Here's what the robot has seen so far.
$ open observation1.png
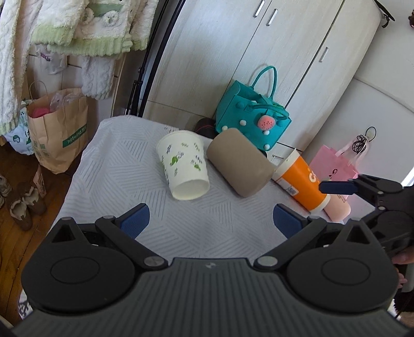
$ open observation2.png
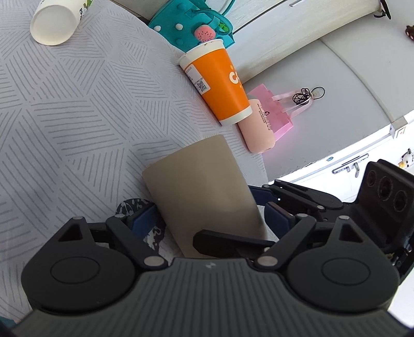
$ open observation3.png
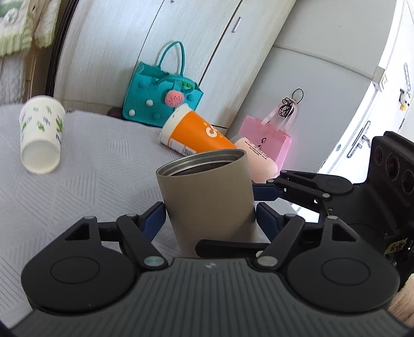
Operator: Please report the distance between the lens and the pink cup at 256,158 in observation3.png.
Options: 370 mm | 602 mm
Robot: 370 mm
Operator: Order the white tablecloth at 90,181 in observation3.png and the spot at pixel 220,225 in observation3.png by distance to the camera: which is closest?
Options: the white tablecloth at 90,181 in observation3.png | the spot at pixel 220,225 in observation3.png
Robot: the spot at pixel 220,225 in observation3.png
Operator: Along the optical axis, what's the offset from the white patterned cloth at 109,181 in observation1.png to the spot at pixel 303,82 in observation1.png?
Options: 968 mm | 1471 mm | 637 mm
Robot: 637 mm
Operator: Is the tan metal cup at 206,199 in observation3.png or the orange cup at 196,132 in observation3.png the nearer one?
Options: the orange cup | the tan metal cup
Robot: the tan metal cup
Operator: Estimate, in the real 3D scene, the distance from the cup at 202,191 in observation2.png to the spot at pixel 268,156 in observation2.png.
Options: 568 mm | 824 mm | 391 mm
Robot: 824 mm
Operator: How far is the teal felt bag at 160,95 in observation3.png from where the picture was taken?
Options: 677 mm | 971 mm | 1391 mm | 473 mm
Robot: 677 mm
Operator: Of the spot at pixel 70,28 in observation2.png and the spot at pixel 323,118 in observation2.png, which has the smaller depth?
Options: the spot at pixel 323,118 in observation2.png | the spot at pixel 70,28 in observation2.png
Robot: the spot at pixel 70,28 in observation2.png
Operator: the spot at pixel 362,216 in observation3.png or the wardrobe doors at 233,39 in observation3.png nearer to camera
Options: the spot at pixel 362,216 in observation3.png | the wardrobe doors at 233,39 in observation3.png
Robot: the spot at pixel 362,216 in observation3.png
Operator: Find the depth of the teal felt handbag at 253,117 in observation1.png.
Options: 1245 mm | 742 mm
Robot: 742 mm
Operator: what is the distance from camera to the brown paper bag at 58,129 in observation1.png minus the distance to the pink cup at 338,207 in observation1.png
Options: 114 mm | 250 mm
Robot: 250 mm
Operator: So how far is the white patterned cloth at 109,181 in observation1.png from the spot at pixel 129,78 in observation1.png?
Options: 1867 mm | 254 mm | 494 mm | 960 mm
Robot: 960 mm
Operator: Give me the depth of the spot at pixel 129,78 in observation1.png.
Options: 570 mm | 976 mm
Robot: 976 mm
